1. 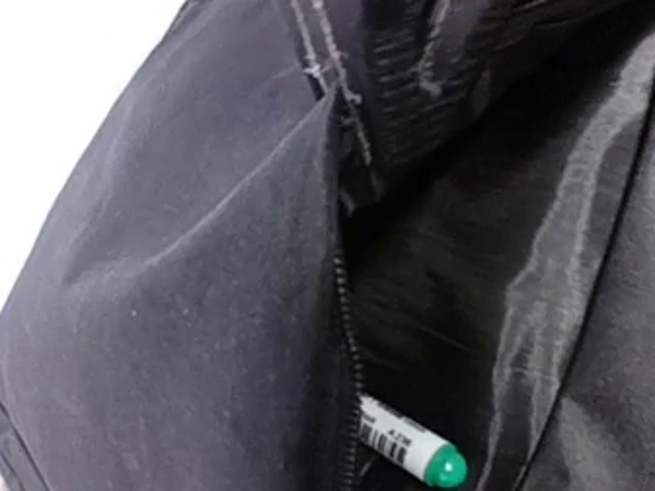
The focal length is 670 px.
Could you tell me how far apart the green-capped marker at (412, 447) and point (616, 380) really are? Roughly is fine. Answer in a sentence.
Point (616, 380) lies at a distance from the green-capped marker at (412, 447) of about 5 cm.
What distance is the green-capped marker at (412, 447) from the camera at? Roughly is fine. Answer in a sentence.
Measured from the camera, the green-capped marker at (412, 447) is 16 cm away.
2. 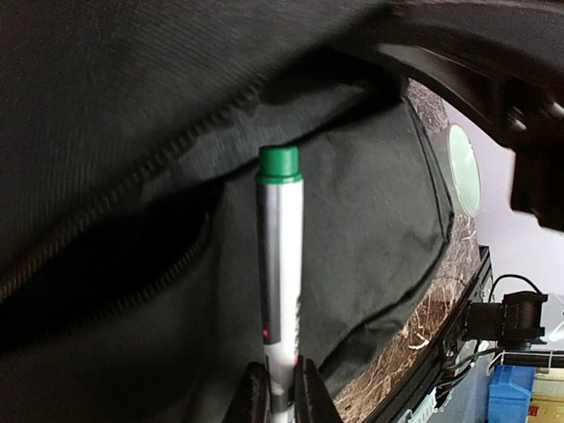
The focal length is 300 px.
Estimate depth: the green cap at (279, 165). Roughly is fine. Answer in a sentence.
Judging by eye, the green cap at (279, 165) is 6 cm from the camera.
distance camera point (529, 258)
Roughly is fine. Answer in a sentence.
The depth of point (529, 258) is 48 cm.
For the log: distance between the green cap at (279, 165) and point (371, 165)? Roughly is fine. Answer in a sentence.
Measured in 3D, the distance from the green cap at (279, 165) to point (371, 165) is 10 cm.
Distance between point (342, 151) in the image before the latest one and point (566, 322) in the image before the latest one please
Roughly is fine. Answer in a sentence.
The 3D distance between point (342, 151) in the image before the latest one and point (566, 322) in the image before the latest one comes to 7 cm.
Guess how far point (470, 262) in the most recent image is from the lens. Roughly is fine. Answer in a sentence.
The distance between the camera and point (470, 262) in the most recent image comes out to 45 cm.
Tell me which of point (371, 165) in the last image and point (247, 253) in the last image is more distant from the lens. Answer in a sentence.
For point (371, 165) in the last image versus point (247, 253) in the last image, the deeper object is point (371, 165) in the last image.
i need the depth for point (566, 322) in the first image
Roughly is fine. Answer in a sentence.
The depth at point (566, 322) in the first image is 15 cm.
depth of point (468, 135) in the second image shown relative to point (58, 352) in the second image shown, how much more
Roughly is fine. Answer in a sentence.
Along the optical axis, point (468, 135) in the second image shown is offset behind point (58, 352) in the second image shown by 43 cm.
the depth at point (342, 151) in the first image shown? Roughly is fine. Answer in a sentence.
The camera is separated from point (342, 151) in the first image shown by 11 cm.
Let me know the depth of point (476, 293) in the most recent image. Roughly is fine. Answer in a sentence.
From the lens, point (476, 293) in the most recent image is about 44 cm away.
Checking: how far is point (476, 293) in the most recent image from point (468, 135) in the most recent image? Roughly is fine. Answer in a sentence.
Measured point to point, point (476, 293) in the most recent image and point (468, 135) in the most recent image are 31 cm apart.
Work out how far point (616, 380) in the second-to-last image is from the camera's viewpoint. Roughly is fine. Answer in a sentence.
The range from the camera to point (616, 380) in the second-to-last image is 14 cm.
